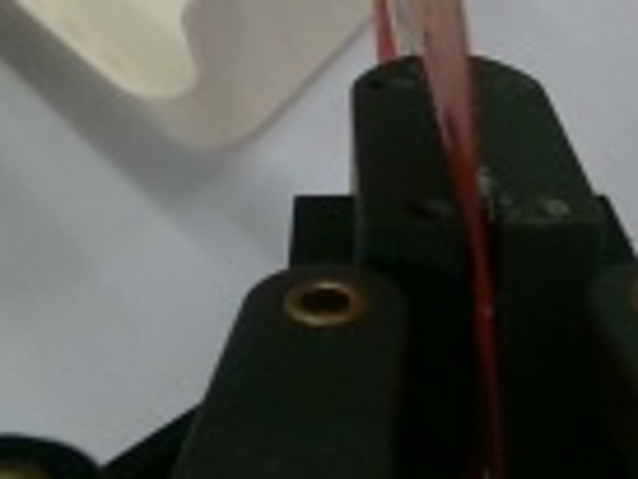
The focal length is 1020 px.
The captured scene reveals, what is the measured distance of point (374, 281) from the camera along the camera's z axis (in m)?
0.076

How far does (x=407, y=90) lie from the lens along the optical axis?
4.09 inches

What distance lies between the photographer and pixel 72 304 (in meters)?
0.331

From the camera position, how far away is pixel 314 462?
0.196ft

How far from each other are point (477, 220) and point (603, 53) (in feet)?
0.870

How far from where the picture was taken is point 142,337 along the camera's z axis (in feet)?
1.050

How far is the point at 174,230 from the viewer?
0.333 m

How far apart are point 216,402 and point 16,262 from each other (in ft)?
0.957

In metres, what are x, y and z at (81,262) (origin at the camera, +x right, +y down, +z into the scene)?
(-0.076, 0.007, 0.336)

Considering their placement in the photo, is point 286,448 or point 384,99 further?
point 384,99

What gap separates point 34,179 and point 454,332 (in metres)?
0.295

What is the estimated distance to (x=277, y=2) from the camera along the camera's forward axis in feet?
0.946

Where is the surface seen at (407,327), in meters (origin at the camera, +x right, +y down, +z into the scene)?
(0.006, 0.006, 0.072)

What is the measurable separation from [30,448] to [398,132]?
0.045m

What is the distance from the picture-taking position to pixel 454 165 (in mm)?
86

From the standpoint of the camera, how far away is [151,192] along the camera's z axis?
1.118 feet

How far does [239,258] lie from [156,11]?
106 mm

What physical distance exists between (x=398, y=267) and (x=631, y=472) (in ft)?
0.076

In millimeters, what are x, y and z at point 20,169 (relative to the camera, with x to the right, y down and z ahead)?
(-103, -25, 357)
